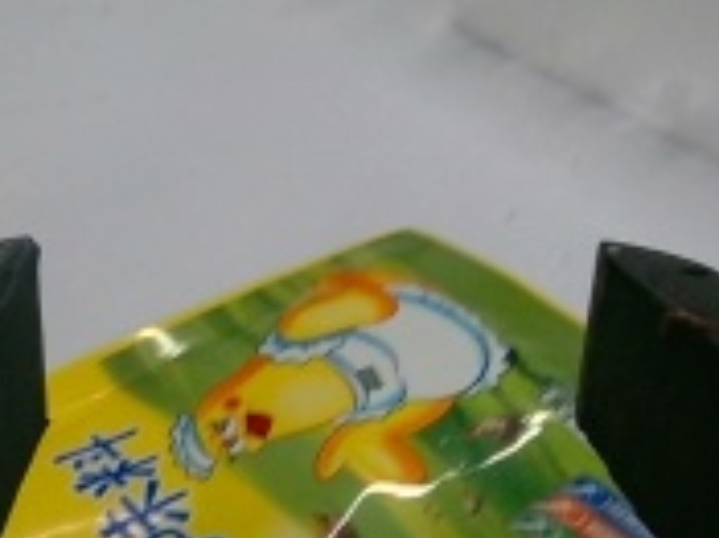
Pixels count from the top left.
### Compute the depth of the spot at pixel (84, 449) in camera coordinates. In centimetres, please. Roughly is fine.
The spot at pixel (84, 449) sits about 19 centimetres away.

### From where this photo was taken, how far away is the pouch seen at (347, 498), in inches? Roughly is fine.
The camera is 7 inches from the pouch seen at (347, 498).

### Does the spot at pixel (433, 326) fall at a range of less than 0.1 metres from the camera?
Nope.

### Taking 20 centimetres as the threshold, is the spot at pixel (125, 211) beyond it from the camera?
Yep.

